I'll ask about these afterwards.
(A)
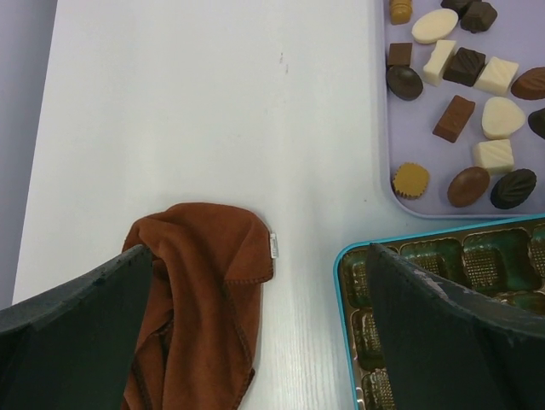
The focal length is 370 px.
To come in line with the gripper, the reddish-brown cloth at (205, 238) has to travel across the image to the right.
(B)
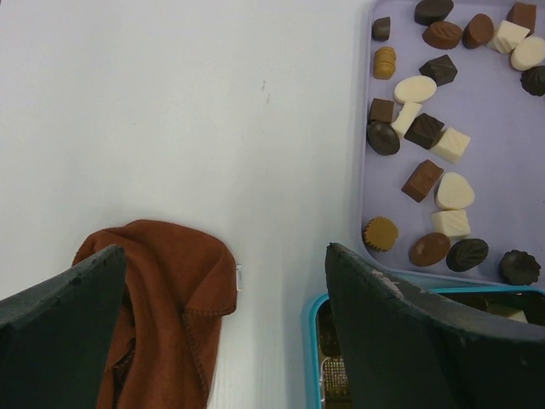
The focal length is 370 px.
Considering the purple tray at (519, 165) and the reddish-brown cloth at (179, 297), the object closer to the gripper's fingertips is the reddish-brown cloth.
